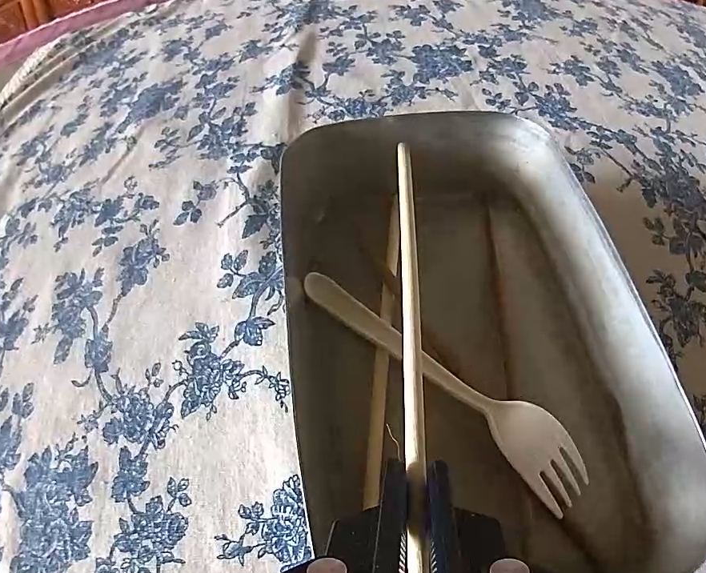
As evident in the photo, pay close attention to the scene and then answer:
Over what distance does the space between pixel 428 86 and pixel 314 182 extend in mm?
165

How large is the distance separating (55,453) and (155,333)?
77 millimetres

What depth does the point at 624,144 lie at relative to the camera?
292 millimetres

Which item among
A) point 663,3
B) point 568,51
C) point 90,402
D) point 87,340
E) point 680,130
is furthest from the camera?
point 663,3

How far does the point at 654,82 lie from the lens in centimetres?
35.2

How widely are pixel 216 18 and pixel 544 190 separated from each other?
1.385 feet

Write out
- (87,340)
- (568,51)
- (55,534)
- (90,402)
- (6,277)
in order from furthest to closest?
(568,51)
(6,277)
(87,340)
(90,402)
(55,534)

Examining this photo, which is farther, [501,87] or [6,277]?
[501,87]

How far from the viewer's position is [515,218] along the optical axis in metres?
0.246

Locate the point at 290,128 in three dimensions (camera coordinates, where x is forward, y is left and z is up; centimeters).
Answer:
(31.4, 4.3, 10.5)

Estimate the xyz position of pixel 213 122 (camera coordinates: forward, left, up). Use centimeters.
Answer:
(33.0, 10.1, 11.8)

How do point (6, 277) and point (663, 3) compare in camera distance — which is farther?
point (663, 3)

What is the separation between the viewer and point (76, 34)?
0.513 meters

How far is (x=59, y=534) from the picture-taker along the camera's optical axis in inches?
6.60

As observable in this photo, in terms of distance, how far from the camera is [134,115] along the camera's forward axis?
0.350 metres

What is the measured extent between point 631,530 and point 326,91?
32.9 centimetres

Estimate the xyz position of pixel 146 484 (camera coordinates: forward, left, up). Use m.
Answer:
(0.180, 0.088, -0.078)

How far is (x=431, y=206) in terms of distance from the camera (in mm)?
253

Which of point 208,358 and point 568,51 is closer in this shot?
point 208,358

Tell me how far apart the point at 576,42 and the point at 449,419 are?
15.48 inches

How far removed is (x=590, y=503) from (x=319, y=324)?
13.5cm

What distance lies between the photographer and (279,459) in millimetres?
183

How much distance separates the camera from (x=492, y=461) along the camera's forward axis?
0.571 feet
